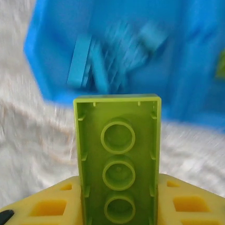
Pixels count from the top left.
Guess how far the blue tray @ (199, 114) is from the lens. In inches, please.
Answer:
approximately 7.9 inches
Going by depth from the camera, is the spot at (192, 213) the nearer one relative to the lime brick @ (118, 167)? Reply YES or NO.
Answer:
YES
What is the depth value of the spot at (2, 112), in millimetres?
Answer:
approximately 302 millimetres
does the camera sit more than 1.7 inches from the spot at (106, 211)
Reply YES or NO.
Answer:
YES
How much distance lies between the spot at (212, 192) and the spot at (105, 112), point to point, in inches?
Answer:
approximately 8.8 inches
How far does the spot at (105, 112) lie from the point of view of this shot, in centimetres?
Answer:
approximately 8.0 centimetres
